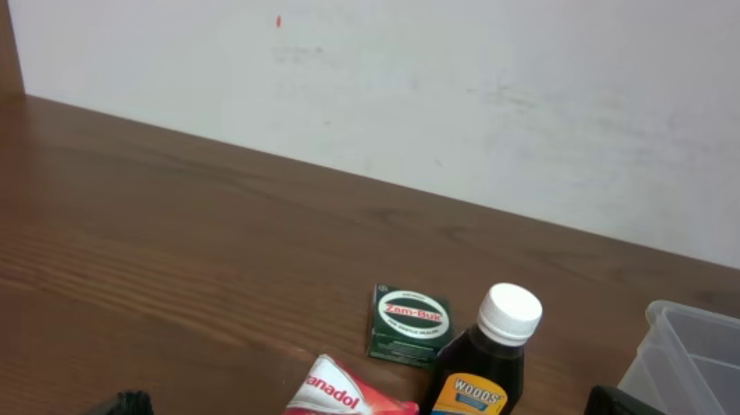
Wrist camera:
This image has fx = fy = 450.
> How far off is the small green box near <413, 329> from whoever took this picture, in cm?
33.5
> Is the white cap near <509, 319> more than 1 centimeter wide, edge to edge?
yes
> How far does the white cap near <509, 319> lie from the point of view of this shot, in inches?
9.1
